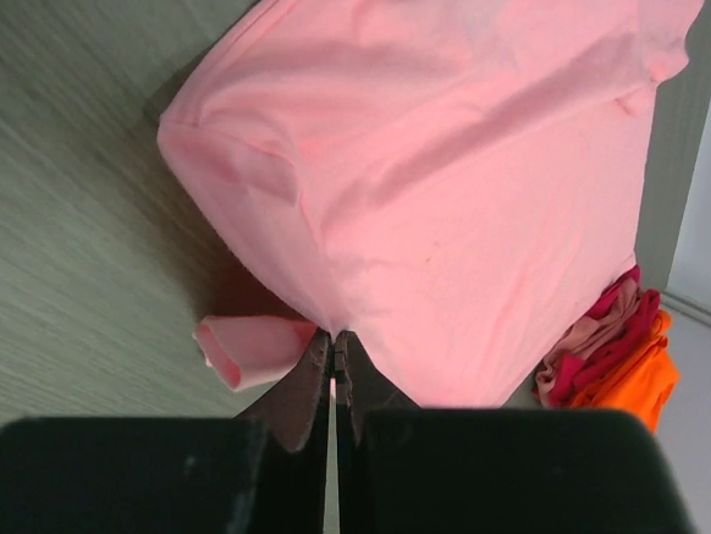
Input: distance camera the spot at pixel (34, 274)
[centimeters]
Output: It's roughly 19.9 cm from the lens.
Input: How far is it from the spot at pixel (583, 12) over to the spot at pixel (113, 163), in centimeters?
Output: Best guess: 34.0 cm.
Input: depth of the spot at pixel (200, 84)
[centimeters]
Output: Roughly 20.3 cm.
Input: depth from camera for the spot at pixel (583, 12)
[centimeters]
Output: Close to 35.3 cm.
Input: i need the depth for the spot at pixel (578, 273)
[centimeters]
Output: Looks like 58.1 cm.
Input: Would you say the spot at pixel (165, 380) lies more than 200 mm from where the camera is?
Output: Yes.
